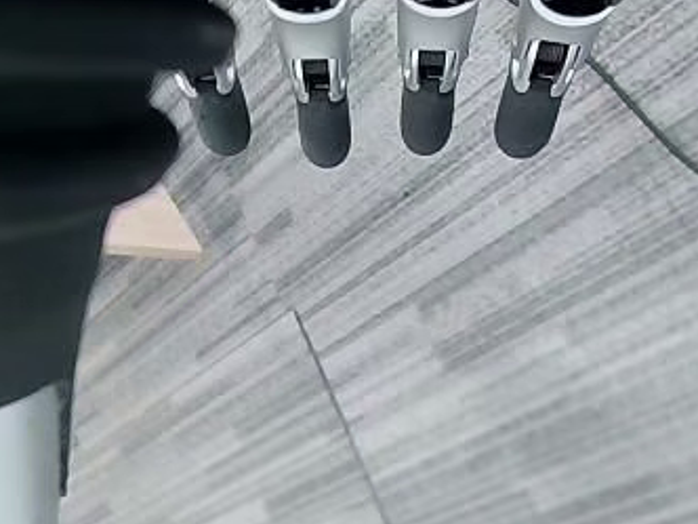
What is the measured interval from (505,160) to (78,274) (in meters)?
0.661

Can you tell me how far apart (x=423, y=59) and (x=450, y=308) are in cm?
58.0

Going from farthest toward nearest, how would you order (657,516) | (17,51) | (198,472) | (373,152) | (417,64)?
(198,472), (373,152), (657,516), (417,64), (17,51)

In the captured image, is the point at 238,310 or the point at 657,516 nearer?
the point at 657,516

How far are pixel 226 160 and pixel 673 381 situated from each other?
0.591 metres

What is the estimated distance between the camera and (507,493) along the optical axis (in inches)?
26.95

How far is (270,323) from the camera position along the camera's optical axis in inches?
33.49

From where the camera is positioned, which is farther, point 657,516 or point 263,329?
point 263,329

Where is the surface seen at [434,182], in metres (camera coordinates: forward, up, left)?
(0.730, 0.085, -0.091)

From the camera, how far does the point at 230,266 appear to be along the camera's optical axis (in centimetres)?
89.0

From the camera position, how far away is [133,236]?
788 mm

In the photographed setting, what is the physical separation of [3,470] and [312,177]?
0.766m

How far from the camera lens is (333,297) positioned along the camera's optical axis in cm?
80.1

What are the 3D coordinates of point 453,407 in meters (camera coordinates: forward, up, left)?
(0.716, -0.157, -0.111)

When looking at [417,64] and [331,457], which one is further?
[331,457]

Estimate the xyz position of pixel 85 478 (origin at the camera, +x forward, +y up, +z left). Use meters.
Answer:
(1.058, -0.362, 0.439)

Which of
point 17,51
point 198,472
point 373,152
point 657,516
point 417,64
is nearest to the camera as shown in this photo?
point 17,51

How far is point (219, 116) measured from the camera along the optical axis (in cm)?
16.8

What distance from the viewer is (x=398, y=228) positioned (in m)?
0.753

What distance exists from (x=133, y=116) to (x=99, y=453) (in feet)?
3.620

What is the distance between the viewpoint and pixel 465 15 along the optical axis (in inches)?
5.00

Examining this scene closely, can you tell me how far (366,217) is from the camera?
0.775 meters

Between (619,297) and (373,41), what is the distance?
0.387m
